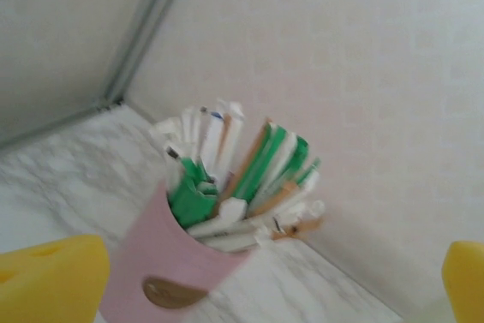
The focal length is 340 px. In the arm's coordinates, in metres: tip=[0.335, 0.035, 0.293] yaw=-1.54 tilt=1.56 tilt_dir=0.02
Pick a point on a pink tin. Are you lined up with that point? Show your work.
Pink tin: at (164, 272)
Where the gripper would land if it went straight down: below the image
Error right in the image ≈ 0.012 m
Error up in the image ≈ 0.117 m
Image right, in the arm's axes = (cos(yaw), sin(yaw)) = (cos(-1.54), sin(-1.54)) = (0.031, -1.000)
Image up, in the arm's axes = (-sin(yaw), cos(yaw)) = (1.000, 0.031)
Move = error right × image right + error up × image up = 0.012 × (0.031, -1.000) + 0.117 × (1.000, 0.031) = (0.117, -0.008) m
Goal = tip + move = (0.335, 0.035) + (0.117, -0.008) = (0.452, 0.027) m
Distance to move = √(0.117² + (-0.008)²) = 0.117 m
Lined up (within 0.02 m)? 0.117 ≥ 0.02, so no
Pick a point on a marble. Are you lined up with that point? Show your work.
Marble: at (86, 178)
Where the gripper would land if it went straight down: below the image
Error right in the image ≈ -0.099 m
Error up in the image ≈ 0.275 m
Image right, in the arm's axes = (cos(yaw), sin(yaw)) = (cos(-1.54), sin(-1.54)) = (0.031, -1.000)
Image up, in the arm's axes = (-sin(yaw), cos(yaw)) = (1.000, 0.031)
Move = error right × image right + error up × image up = -0.099 × (0.031, -1.000) + 0.275 × (1.000, 0.031) = (0.272, 0.108) m
Goal = tip + move = (0.335, 0.035) + (0.272, 0.108) = (0.607, 0.143) m
Distance to move = √(0.272² + 0.108²) = 0.293 m
Lined up (within 0.02 m)? 0.293 ≥ 0.02, so no
